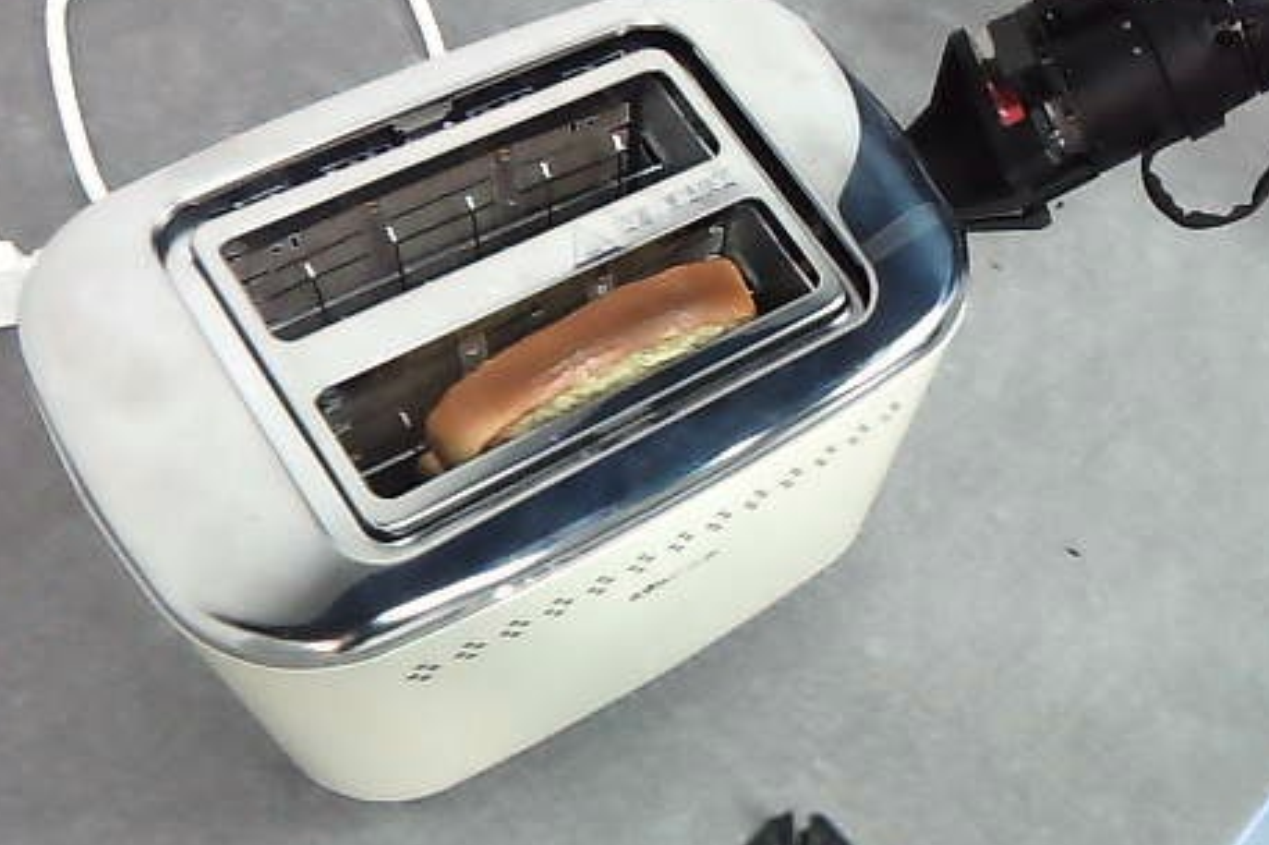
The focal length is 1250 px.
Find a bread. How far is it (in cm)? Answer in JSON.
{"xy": [660, 317], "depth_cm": 33.7}
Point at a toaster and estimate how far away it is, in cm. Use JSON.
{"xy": [250, 325], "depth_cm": 32.9}
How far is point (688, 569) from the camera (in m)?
0.40
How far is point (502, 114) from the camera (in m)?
0.37
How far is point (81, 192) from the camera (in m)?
0.54
